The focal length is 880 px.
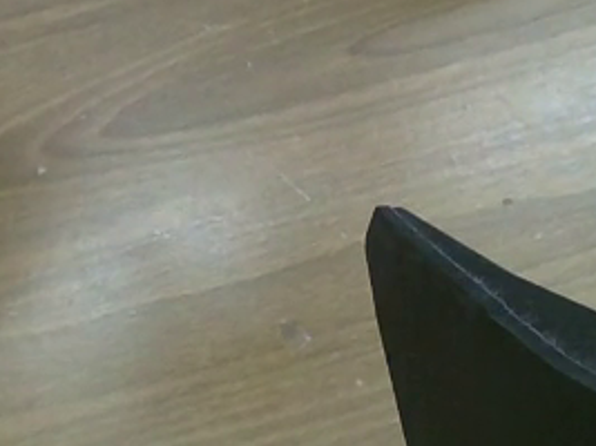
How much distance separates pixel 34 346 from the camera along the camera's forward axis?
31.5 cm

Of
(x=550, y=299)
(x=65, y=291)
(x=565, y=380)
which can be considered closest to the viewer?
(x=565, y=380)

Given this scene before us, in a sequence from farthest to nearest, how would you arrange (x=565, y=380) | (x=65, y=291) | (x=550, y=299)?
(x=65, y=291)
(x=550, y=299)
(x=565, y=380)

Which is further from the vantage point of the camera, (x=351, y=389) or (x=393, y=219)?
(x=351, y=389)

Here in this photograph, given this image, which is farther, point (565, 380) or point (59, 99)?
point (59, 99)

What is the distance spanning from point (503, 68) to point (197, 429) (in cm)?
16.9

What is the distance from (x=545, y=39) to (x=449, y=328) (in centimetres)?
23.5

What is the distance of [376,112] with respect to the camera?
322 millimetres

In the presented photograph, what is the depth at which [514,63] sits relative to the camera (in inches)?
12.78

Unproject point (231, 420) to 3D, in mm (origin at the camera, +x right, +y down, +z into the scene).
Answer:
(-24, 69, 317)

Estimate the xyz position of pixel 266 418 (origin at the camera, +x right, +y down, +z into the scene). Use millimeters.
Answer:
(-12, 67, 317)

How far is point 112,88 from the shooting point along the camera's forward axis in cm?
31.9

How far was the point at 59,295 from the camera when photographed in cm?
31.6

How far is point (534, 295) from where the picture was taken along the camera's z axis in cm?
11.0

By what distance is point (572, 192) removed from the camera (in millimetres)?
324

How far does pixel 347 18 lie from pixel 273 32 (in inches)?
1.08

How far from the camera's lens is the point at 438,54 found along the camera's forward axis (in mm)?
324

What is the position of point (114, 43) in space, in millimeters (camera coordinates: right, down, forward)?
(-69, -68, 320)

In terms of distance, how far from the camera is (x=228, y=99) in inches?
12.62

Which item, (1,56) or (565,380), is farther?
(1,56)

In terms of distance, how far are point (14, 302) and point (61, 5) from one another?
11.3 cm

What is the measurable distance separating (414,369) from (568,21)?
22.9 centimetres

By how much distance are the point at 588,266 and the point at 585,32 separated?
3.27 inches
